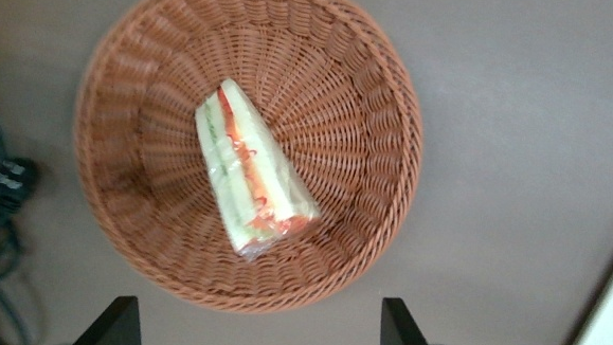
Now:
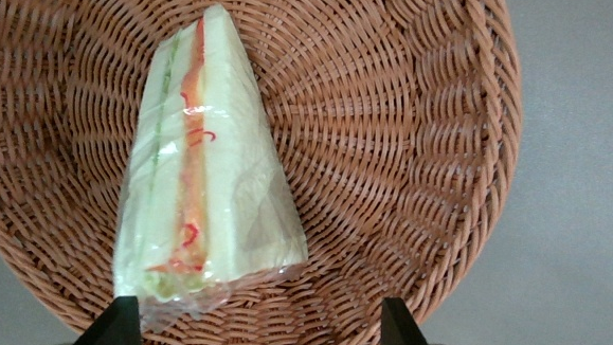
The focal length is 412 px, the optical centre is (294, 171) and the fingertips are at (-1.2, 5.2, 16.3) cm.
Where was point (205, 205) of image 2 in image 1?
[265, 186]
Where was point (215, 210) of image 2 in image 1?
[270, 187]
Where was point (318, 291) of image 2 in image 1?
[333, 237]
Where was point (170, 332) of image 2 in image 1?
[247, 286]
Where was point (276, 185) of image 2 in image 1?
[292, 173]
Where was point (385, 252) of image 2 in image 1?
[367, 199]
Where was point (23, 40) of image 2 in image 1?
[112, 130]
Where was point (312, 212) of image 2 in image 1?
[316, 187]
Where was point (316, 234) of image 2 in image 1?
[322, 200]
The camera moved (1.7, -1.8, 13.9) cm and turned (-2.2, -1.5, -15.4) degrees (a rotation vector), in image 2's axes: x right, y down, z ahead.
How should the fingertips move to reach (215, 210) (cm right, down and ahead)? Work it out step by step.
In image 1: (270, 187)
Lens distortion: small
With the camera's turn undone = (270, 187) rotated by (2.2, 1.5, 15.4) degrees = (279, 166)
Parallax in x = 279 - 215 = 64 px
Pixels from centre = 279 - 294 = -15 px
Depth = (focal length * move right - pixels from centre * move ahead) / parallax = (412 * 1.7 - (-15) * 13.9) / 64 = (700.4 - (-208.5)) / 64 = 908.9 / 64 = 14.2 cm
Right of the camera = (x - centre x) * depth / focal length = (215 - 294) * 14.2 / 412 = -2.7 cm
Down from the camera = (y - centre y) * depth / focal length = (210 - 171) * 14.2 / 412 = 1.3 cm
Offset = (right, down, depth) - fingertips = (-2.7, 1.3, 14.2) - (-1.2, 5.2, 16.3) = (-1.5, -3.9, -2.1) cm
Is that point where the fingertips would close? no
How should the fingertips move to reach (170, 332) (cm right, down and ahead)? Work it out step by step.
In image 1: (247, 286)
Lens distortion: small
With the camera's turn undone = (247, 286) rotated by (2.2, 1.5, 15.4) degrees = (232, 254)
Parallax in y = 254 - 332 = -78 px
Pixels from centre = 254 - 171 = 83 px
Depth = (focal length * move down - pixels from centre * move ahead) / parallax = (412 * (-1.8) - 83 * 13.9) / (-78) = (-741.6 - 1153.7) / (-78) = -1895.3 / (-78) = 24.3 cm
Right of the camera = (x - centre x) * depth / focal length = (170 - 294) * 24.3 / 412 = -7.3 cm
Down from the camera = (y - centre y) * depth / focal length = (332 - 171) * 24.3 / 412 = 9.5 cm
Offset = (right, down, depth) - fingertips = (-7.3, 9.5, 24.3) - (-1.2, 5.2, 16.3) = (-6.1, 4.3, 8.0) cm
Is that point where the fingertips would close? no
